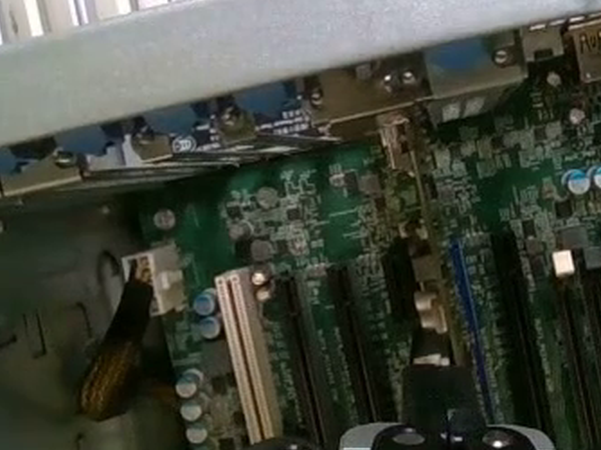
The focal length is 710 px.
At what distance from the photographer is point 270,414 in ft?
0.898

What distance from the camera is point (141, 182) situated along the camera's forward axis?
0.792ft

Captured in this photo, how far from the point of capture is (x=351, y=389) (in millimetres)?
273

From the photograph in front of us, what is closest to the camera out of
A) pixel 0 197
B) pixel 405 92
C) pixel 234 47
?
pixel 234 47

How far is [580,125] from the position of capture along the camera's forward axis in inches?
9.71

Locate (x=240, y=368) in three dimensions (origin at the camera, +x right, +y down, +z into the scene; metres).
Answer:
(-0.022, 0.053, 0.272)

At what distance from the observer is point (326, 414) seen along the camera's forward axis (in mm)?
274

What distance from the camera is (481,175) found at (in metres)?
0.258

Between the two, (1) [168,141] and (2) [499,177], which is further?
(2) [499,177]

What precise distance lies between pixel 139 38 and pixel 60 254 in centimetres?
14.4

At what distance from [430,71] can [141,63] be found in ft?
0.203

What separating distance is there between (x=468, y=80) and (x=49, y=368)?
0.521 feet

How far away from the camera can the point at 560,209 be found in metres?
0.251

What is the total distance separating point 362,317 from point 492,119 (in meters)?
0.089

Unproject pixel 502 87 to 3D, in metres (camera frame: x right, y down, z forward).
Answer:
(0.044, -0.030, 0.150)

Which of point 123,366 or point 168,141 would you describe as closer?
point 168,141

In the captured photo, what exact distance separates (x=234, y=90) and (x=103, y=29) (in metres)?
0.024

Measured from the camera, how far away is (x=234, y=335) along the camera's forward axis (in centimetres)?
27.1

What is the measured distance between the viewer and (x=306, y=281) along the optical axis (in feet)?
0.902

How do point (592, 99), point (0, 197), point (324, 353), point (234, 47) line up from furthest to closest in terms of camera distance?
1. point (324, 353)
2. point (592, 99)
3. point (0, 197)
4. point (234, 47)

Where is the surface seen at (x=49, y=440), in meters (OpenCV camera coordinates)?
(-0.074, 0.064, 0.223)

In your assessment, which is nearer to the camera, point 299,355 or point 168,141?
point 168,141

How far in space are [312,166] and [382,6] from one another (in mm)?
162
